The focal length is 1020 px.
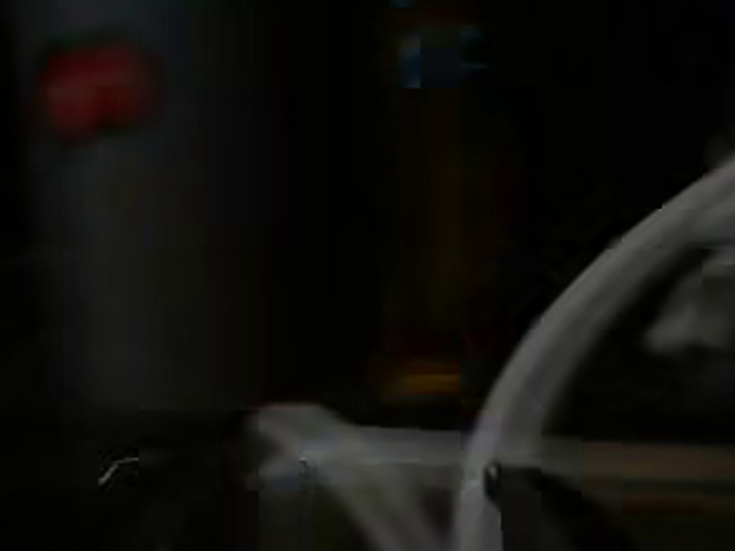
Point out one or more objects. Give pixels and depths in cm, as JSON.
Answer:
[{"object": "grey canister", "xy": [127, 147], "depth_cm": 46.1}]

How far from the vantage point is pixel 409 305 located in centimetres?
53.4

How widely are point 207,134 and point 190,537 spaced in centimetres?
39.3

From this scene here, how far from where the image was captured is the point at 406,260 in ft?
1.72

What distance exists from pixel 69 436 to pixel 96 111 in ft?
0.49

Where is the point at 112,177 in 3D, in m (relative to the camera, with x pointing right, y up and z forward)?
(-0.118, 0.046, 0.467)

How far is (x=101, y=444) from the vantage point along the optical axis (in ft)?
1.52

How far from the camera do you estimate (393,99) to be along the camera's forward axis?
1.665ft

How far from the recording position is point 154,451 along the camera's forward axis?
471 mm

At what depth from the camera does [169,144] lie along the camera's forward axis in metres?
0.46

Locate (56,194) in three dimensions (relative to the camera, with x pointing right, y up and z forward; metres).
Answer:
(-0.151, 0.040, 0.490)

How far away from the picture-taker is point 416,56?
0.50 meters

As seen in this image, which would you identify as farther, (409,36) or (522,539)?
(409,36)

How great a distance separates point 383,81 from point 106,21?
0.14 m

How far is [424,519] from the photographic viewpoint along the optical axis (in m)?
0.48
